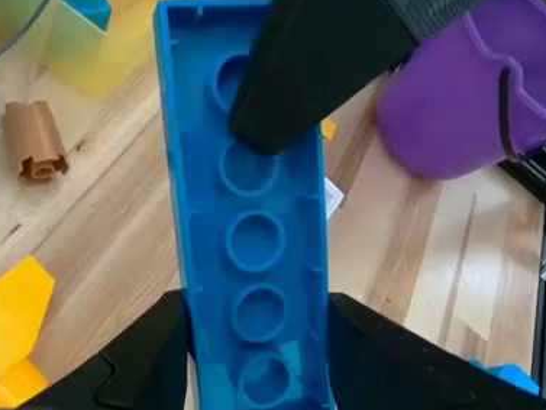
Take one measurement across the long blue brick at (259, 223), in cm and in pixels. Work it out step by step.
Physical span ~ 3.1 cm
Edges: (177, 233), (326, 216)
Span in the image = sqrt((326 - 177)**2 + (233 - 216)**2) = 150 px
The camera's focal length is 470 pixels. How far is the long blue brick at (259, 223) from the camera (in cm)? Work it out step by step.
Distance from the camera = focal length * physical span / span in the image = 470 * 3.1 / 150 = 9.7 cm
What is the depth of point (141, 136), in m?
0.340
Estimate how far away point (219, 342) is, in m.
0.100
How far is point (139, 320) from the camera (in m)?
0.088
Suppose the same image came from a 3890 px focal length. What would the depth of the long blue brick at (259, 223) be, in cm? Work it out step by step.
Distance from the camera = focal length * physical span / span in the image = 3890 * 3.1 / 150 = 80.4 cm
